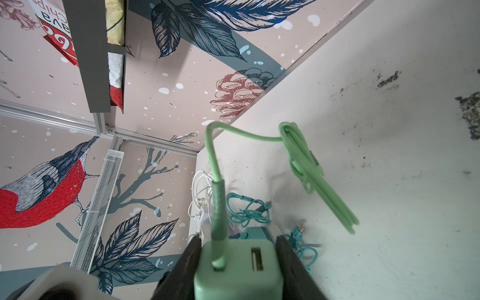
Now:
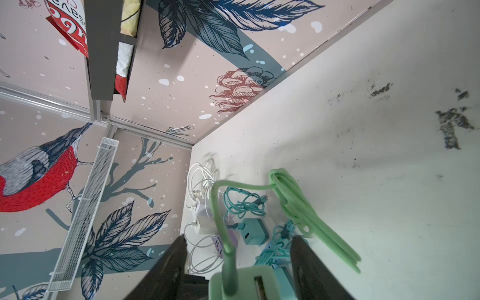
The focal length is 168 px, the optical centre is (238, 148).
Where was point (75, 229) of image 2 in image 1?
[84, 242]
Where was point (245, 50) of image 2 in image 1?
[242, 52]
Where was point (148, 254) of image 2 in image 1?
[157, 265]
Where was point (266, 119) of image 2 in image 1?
[268, 121]
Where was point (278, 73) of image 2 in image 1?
[278, 73]
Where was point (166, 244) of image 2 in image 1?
[175, 254]
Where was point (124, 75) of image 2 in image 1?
[118, 86]
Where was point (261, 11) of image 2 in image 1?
[255, 9]
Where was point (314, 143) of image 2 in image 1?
[318, 142]
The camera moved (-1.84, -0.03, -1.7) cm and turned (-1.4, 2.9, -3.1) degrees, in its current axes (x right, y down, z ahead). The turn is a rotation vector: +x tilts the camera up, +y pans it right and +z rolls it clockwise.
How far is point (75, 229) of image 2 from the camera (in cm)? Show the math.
Match in image 1: (84, 242)
Lens distortion: small, but non-square pixels can throw off triangulation
Estimated depth ≈ 57.5 cm
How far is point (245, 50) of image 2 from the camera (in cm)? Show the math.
Match in image 1: (242, 52)
Lens distortion: small, but non-square pixels can throw off triangulation
Estimated depth ≈ 43.3 cm
